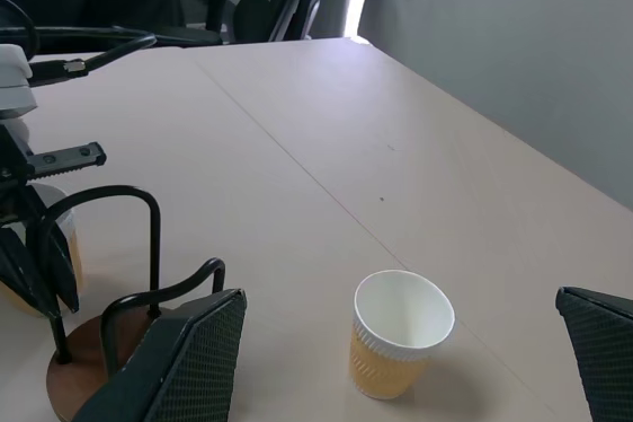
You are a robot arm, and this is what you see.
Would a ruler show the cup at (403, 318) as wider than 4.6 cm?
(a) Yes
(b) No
a

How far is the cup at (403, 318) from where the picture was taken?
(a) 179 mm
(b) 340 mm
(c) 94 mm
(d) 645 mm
b

